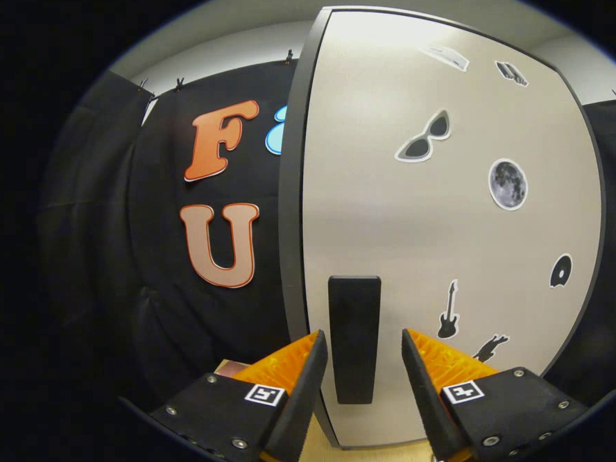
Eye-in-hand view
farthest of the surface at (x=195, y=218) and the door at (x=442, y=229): The surface at (x=195, y=218).
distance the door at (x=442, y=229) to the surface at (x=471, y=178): 5.1 cm.
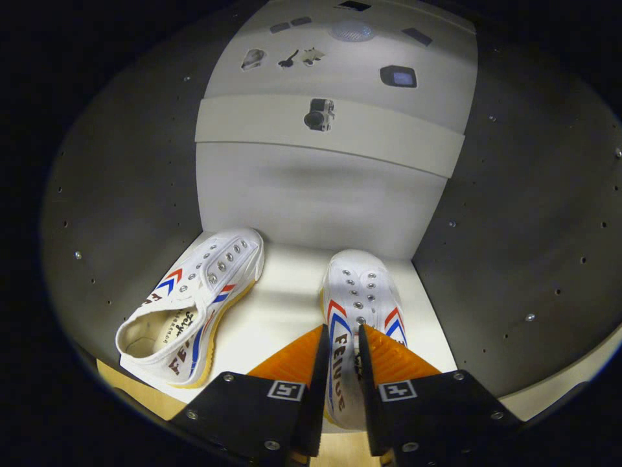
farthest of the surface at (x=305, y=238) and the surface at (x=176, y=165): The surface at (x=305, y=238).
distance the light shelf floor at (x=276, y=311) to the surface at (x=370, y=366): 13.6 cm.
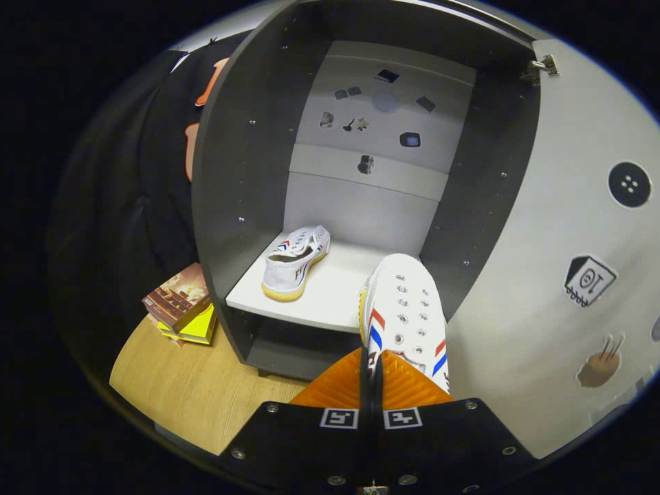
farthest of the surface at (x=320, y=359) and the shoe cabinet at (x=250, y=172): The surface at (x=320, y=359).
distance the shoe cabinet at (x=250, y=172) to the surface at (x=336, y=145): 21.1 cm.
